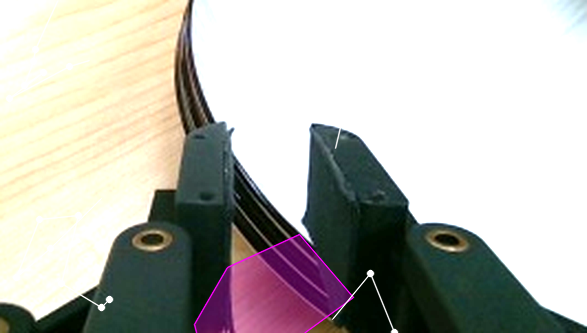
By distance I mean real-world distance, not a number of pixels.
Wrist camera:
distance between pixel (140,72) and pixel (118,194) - 53mm
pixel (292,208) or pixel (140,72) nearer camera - pixel (292,208)
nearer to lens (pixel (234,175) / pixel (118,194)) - pixel (234,175)
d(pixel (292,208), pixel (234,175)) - 50mm
